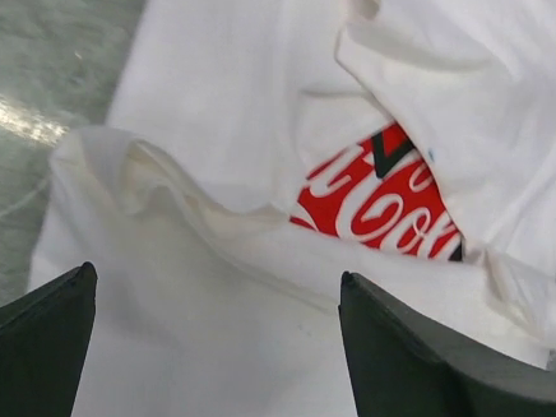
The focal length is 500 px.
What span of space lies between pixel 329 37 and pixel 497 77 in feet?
0.333

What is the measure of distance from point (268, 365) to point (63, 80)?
0.174 meters

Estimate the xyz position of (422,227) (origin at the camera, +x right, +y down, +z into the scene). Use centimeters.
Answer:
(8.4, 1.1, 30.0)

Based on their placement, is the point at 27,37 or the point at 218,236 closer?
the point at 27,37

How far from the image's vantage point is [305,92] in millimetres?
262

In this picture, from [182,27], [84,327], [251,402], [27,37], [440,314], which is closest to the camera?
[84,327]

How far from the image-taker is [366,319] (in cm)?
12.2

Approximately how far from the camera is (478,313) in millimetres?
302

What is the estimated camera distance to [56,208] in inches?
8.45

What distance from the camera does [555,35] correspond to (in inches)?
13.08

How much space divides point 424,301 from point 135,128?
0.186 m

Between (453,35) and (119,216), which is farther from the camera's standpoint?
(453,35)

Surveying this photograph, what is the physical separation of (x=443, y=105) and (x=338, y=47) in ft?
0.242

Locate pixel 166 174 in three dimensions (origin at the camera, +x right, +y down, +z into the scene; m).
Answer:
(-0.051, -0.016, 0.226)

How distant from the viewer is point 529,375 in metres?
0.077

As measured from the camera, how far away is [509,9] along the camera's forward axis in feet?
1.032

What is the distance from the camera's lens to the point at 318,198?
0.269 metres

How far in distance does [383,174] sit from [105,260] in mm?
157

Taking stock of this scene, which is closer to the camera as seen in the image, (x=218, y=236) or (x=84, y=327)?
(x=84, y=327)

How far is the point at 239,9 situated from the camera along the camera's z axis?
243 mm

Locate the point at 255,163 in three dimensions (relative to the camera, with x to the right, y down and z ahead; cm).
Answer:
(-1.2, -2.2, 25.3)

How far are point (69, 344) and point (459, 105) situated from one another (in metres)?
0.255

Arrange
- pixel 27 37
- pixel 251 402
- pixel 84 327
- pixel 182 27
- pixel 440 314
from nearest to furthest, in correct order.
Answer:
1. pixel 84 327
2. pixel 27 37
3. pixel 182 27
4. pixel 251 402
5. pixel 440 314
